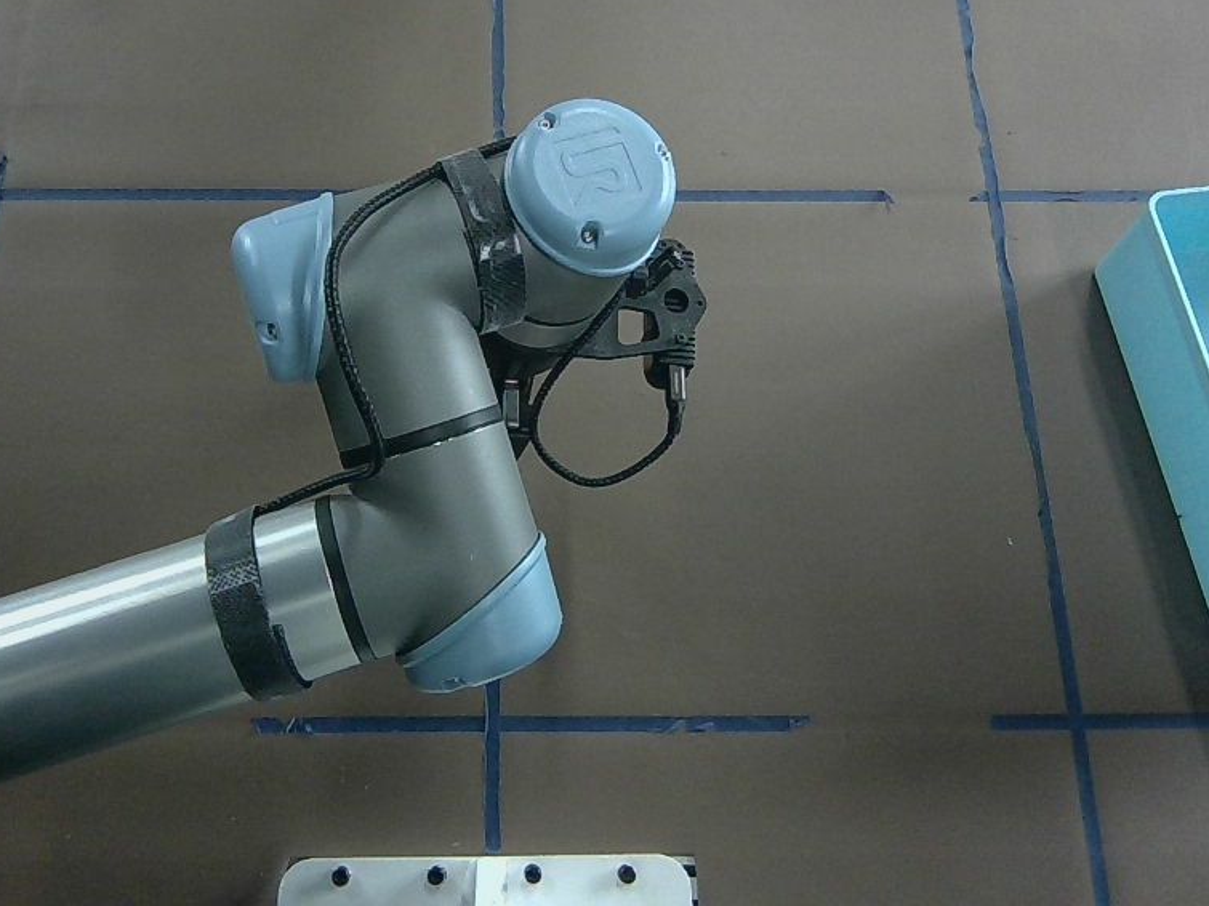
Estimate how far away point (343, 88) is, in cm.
93.3
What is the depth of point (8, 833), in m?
0.73
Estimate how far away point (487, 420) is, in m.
0.48
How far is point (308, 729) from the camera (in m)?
0.76
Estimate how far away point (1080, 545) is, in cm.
80.0
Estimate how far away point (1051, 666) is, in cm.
77.2
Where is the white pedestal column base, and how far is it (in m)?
(582, 879), 0.710 m
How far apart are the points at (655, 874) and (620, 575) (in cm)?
19.1
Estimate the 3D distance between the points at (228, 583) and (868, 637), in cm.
49.7
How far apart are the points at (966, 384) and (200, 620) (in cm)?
61.5
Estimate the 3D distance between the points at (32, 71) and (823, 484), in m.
0.72
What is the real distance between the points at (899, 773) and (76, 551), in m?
0.59
